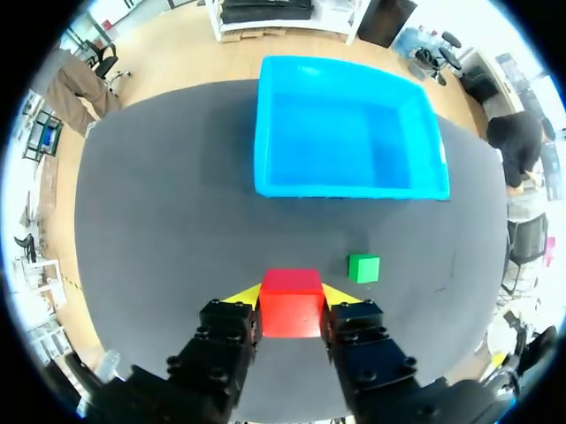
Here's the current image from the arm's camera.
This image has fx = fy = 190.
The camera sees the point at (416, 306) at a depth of 23.4 cm.
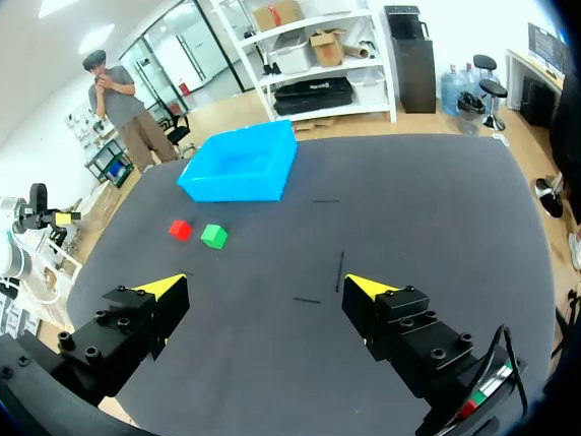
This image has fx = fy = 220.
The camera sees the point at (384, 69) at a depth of 122.0 cm.
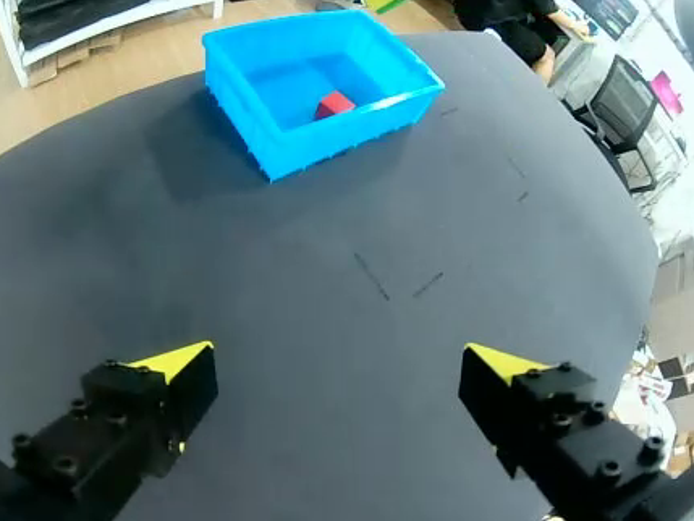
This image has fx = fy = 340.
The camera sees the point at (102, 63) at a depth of 106.8 cm.
